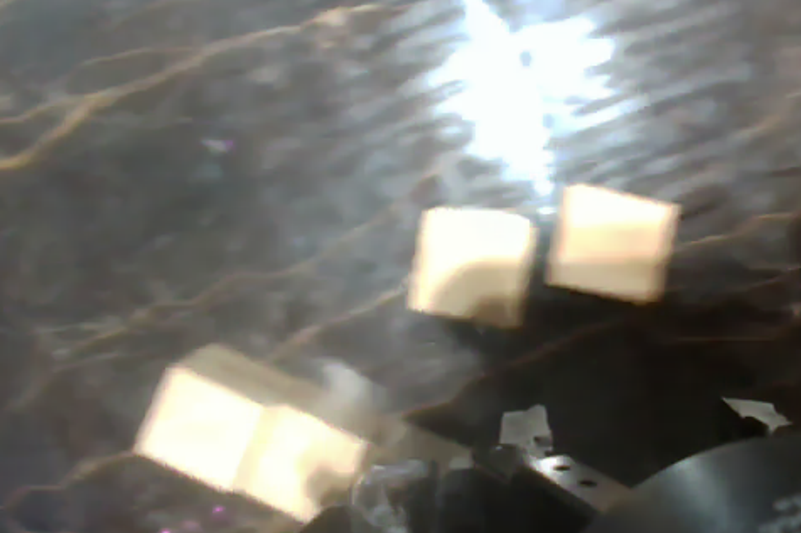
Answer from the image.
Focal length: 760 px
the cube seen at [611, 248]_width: 3.5 centimetres
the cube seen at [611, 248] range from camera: 23.6 centimetres
